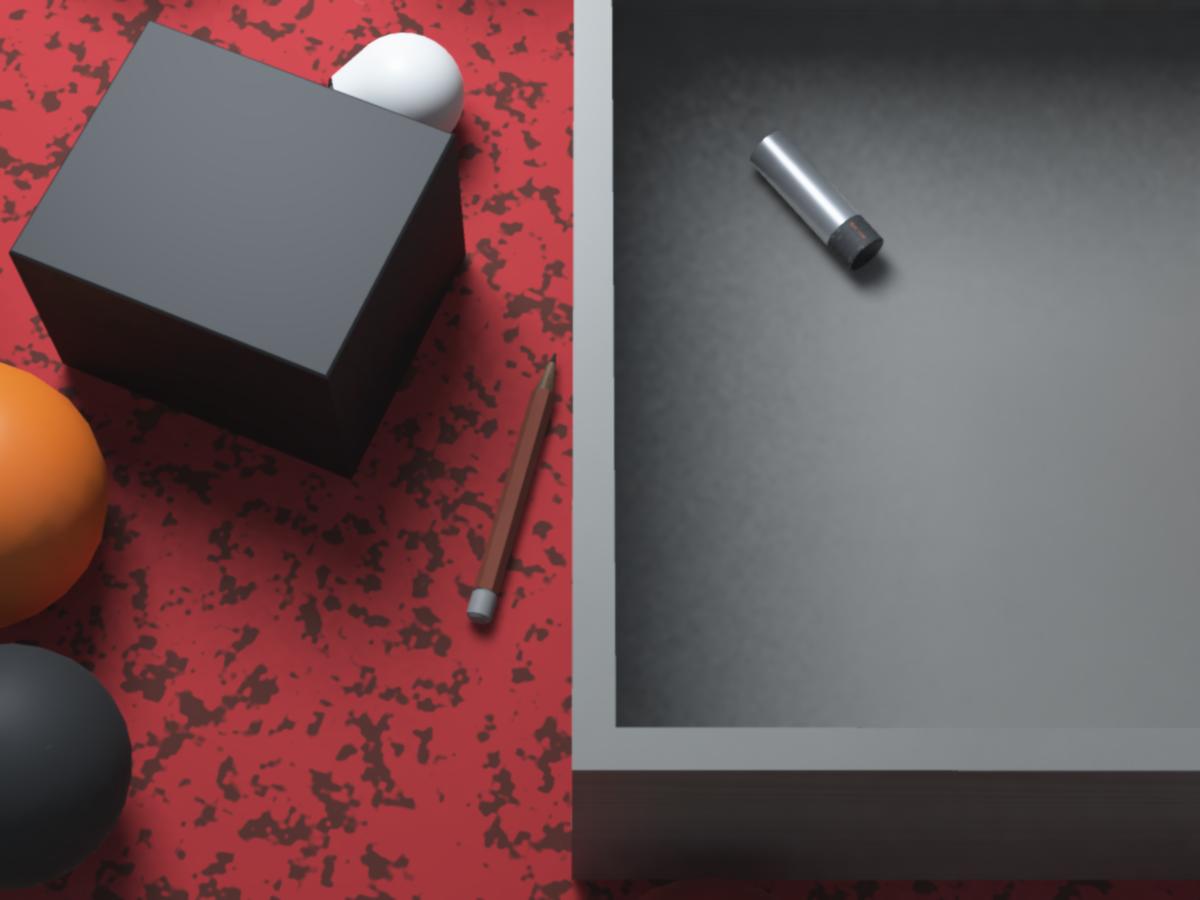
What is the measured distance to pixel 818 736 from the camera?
517 millimetres

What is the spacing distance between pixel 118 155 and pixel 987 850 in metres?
0.312

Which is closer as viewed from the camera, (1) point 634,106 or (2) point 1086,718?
(2) point 1086,718

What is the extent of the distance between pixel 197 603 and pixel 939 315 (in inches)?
9.70

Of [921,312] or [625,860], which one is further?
[921,312]

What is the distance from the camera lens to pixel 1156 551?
66.2 cm

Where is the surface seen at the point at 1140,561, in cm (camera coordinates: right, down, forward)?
(16.3, 3.4, 66.1)

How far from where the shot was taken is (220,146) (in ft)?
2.071

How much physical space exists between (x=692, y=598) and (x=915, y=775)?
147 mm

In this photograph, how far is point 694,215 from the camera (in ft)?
2.315

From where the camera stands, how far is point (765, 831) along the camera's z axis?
0.571 metres

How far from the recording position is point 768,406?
2.229 ft

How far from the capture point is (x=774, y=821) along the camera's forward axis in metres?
0.561

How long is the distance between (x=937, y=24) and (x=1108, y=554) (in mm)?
193

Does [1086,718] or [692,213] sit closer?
[1086,718]

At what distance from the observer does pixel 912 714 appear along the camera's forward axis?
64.1cm

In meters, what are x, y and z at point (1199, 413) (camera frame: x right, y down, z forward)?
(0.186, -0.011, 0.680)
